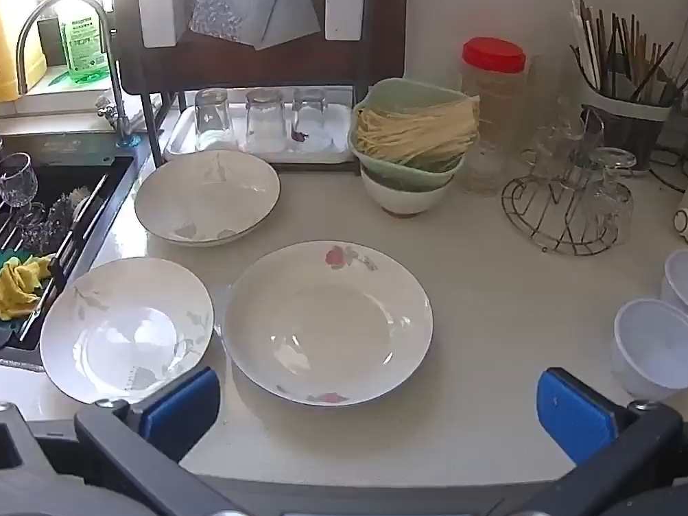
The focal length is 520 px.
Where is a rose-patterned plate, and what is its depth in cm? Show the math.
Location: (324, 322)
Edges: (226, 306), (430, 340)
Size in the image = sqrt((430 - 226)^2 + (340 - 306)^2) = 207 px
True size: about 20.0 cm
Distance = focal length * true size / size in the image = 520 * 20.0 / 207 = 50.2 cm
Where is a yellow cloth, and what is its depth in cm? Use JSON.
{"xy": [8, 297], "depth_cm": 56.4}
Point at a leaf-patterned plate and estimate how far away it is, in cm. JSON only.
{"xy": [130, 325], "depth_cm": 49.2}
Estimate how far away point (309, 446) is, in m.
0.423
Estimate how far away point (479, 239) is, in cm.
63.6
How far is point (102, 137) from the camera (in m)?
0.743
